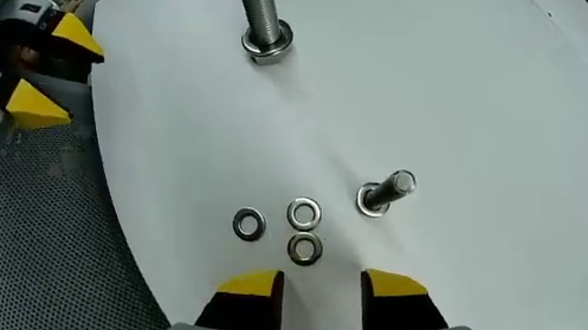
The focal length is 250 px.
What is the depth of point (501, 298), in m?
0.119
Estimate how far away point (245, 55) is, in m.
0.174
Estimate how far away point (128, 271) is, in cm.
14.5
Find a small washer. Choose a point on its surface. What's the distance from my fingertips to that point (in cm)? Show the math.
Where the fingertips would meet: at (331, 265), depth ≈ 12.8 cm
Small washer: at (302, 202), depth ≈ 14.2 cm
Forward = object depth - fingertip depth = 14.2 - 12.8 = 1.4 cm
Right of the fingertips ≈ -1.6 cm
Down from the fingertips ≈ -3.3 cm
Straight-line distance = sqrt(forward^2 + right^2 + down^2) = sqrt(1.4^2 + (-1.6)^2 + (-3.3)^2) = 3.9 cm
